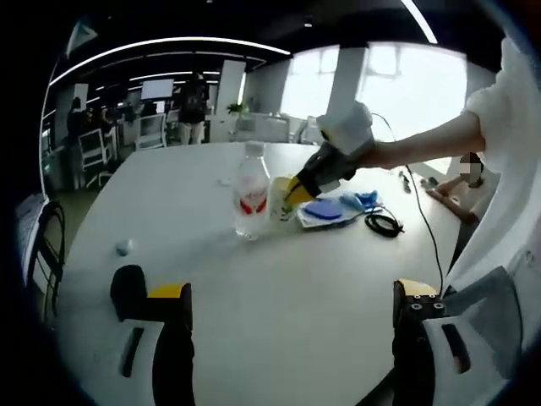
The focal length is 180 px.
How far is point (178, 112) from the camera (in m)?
2.008
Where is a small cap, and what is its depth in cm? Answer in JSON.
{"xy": [254, 148], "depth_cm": 25.1}
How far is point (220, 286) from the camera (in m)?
0.232
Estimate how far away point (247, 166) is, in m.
0.263
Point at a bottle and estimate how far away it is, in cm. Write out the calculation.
Position in the image: (250, 182)
Opposite edges: (233, 189), (267, 192)
Span in pixels = sqrt((267 - 233)^2 + (192 - 189)^2) = 34 px
True span: about 5.5 cm
Depth = focal length * true span / span in pixels = 180 * 5.5 / 34 = 29.1 cm
